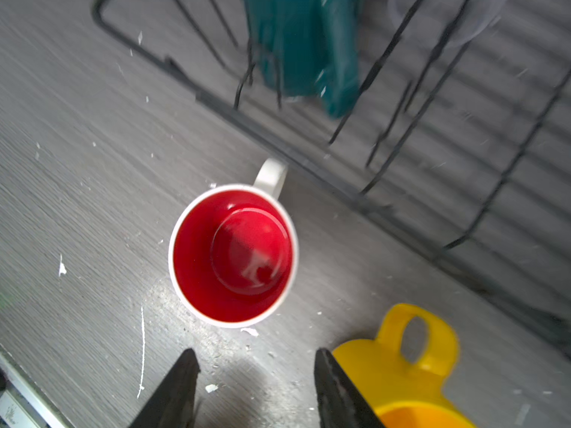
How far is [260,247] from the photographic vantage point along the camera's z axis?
0.229 meters

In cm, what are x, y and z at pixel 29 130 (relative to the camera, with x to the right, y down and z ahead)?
(-28.8, -8.9, 25.1)

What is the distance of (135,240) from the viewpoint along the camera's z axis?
0.238 meters

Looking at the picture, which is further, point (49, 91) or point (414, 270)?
point (49, 91)

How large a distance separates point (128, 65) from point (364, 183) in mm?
273

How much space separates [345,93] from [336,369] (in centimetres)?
14.8

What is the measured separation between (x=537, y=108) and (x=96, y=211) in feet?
1.375

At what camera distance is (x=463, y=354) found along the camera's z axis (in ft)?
0.741

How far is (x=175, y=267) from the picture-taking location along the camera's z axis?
6.18 inches

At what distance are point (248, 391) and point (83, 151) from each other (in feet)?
0.932

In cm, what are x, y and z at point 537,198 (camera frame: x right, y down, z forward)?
(20.8, -1.2, 23.6)

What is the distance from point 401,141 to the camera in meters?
0.240

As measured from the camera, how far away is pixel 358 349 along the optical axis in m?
0.199

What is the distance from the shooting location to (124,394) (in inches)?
8.80

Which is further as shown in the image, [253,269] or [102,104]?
[102,104]

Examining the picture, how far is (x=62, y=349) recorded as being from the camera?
22.8 cm

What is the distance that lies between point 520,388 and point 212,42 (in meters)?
0.400

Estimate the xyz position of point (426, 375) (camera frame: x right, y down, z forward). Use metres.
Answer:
(0.077, 0.084, 0.148)

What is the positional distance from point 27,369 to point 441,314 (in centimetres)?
40.3

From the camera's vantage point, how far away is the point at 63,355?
22.8 centimetres
